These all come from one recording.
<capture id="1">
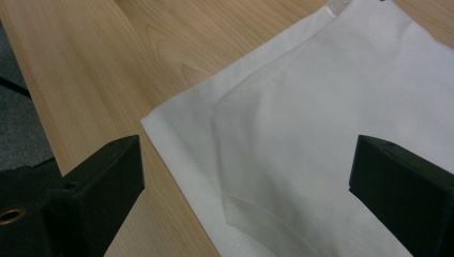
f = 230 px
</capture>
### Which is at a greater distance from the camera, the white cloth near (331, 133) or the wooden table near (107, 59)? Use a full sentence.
In this photo, of the white cloth near (331, 133) and the wooden table near (107, 59), the more distant one is the wooden table.

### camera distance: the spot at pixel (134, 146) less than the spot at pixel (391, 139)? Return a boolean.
True

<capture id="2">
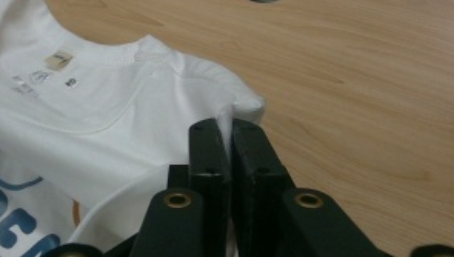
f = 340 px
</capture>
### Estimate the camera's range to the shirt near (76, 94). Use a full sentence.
The distance from the camera to the shirt near (76, 94) is 16.0 cm.

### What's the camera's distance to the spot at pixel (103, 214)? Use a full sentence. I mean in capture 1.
Looking through the camera, the spot at pixel (103, 214) is about 6.7 cm away.

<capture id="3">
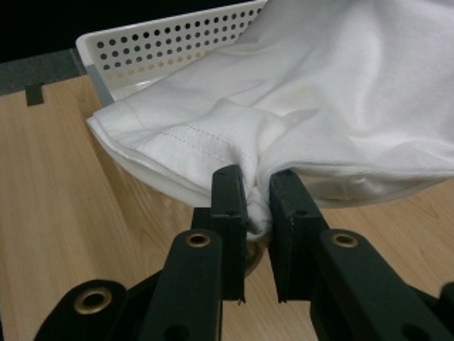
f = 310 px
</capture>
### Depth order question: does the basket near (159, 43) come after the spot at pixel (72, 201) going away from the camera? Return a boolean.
True

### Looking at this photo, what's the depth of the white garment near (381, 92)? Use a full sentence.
The white garment near (381, 92) appears at a camera distance of 15.4 cm.

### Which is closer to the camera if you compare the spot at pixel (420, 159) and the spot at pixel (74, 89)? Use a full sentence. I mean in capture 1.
Of the spot at pixel (420, 159) and the spot at pixel (74, 89), the lower depth value goes to the spot at pixel (420, 159).

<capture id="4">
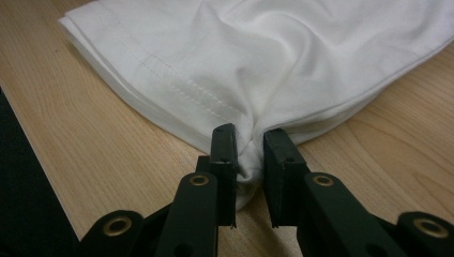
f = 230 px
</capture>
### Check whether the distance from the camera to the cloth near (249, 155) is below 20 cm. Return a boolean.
True

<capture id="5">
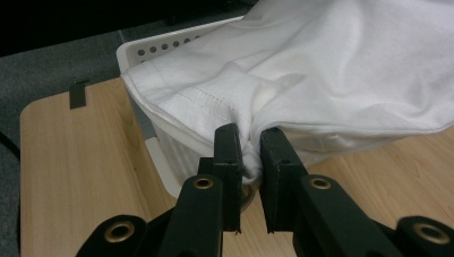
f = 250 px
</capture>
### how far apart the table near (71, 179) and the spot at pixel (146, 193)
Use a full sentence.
The table near (71, 179) and the spot at pixel (146, 193) sit about 8.8 cm from each other.

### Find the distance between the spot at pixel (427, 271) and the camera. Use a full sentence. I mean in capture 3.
The spot at pixel (427, 271) appears at a camera distance of 29.4 cm.

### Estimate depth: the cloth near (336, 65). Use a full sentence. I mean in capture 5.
Seen from the camera, the cloth near (336, 65) lies at a depth of 15.1 cm.

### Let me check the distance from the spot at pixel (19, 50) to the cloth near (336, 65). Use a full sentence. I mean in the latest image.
In the real scene, the spot at pixel (19, 50) and the cloth near (336, 65) are separated by 160.5 cm, point to point.

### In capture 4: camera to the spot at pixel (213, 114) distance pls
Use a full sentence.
The distance from the camera to the spot at pixel (213, 114) is 11.2 cm.

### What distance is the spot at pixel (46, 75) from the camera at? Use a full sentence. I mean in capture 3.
The spot at pixel (46, 75) sits 141.9 cm from the camera.

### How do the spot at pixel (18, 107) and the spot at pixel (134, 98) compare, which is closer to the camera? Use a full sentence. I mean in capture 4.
Of the spot at pixel (134, 98) and the spot at pixel (18, 107), the one nearer the lens is the spot at pixel (134, 98).

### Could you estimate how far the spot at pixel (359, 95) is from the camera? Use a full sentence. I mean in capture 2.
From where the picture was taken, the spot at pixel (359, 95) is about 27.9 cm away.

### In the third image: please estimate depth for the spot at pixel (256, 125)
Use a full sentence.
The camera is separated from the spot at pixel (256, 125) by 13.0 cm.

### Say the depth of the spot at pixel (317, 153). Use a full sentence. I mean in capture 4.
In camera coordinates, the spot at pixel (317, 153) has a depth of 11.7 cm.

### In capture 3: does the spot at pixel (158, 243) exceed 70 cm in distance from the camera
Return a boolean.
False

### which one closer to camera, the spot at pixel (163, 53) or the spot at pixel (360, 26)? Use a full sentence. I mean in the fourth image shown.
The nearer to the camera, of the spot at pixel (163, 53) and the spot at pixel (360, 26), is the spot at pixel (163, 53).

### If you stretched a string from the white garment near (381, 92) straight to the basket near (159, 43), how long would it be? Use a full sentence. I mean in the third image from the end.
The distance separating the white garment near (381, 92) and the basket near (159, 43) is roughly 34.3 cm.

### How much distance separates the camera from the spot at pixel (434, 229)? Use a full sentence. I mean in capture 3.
The spot at pixel (434, 229) lies at roughly 32.4 cm from the camera.

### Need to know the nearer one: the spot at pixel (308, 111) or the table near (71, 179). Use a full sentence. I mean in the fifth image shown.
Of the spot at pixel (308, 111) and the table near (71, 179), nearest the camera position is the spot at pixel (308, 111).

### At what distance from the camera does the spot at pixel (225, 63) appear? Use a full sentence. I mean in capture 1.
Relative to the camera, the spot at pixel (225, 63) sits at a depth of 20.9 cm.

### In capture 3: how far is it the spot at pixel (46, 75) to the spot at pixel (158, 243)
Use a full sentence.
The segment joining the spot at pixel (46, 75) and the spot at pixel (158, 243) has a length of 145.9 cm.

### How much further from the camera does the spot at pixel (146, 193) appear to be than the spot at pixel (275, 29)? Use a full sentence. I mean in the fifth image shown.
Relative to the camera, the spot at pixel (146, 193) is deeper than the spot at pixel (275, 29) by 8.9 cm.

